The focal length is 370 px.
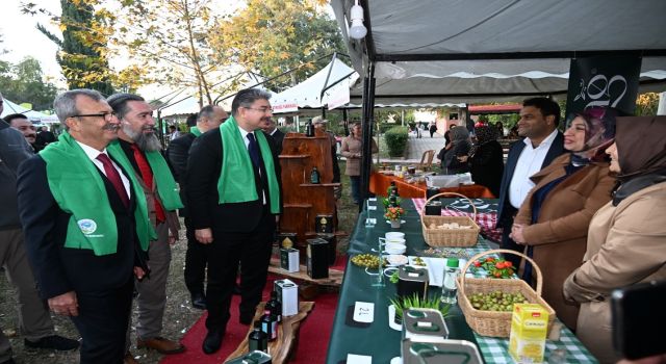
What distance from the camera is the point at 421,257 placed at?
7.63 feet

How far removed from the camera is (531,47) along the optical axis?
11.2ft

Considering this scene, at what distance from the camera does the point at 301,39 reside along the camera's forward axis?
24.1 meters

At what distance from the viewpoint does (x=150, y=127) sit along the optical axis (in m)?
2.67

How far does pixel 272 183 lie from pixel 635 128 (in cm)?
232

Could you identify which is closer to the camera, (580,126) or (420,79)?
(580,126)

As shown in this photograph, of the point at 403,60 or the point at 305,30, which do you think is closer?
the point at 403,60

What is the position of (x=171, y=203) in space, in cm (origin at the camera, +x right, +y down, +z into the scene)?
(-122, 16, 280)

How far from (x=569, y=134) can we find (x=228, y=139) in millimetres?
2295

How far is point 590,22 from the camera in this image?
2742mm

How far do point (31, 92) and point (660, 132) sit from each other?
6645 centimetres

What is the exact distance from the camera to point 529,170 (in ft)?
9.42

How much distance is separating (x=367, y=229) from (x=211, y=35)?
551 centimetres

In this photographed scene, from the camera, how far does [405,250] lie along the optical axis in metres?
2.42

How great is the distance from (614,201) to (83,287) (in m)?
2.46

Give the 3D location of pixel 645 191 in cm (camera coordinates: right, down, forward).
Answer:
(117, 4, 139)

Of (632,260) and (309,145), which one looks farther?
(309,145)

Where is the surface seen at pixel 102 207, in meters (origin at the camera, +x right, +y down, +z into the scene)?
(-1.14, 0.13, 1.83)

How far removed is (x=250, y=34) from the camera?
24.0ft

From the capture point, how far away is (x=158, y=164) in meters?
2.78

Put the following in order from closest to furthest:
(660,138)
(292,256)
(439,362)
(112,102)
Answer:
1. (439,362)
2. (660,138)
3. (112,102)
4. (292,256)

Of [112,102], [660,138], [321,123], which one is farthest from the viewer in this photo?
[321,123]

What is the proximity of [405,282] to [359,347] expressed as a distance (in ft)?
1.24
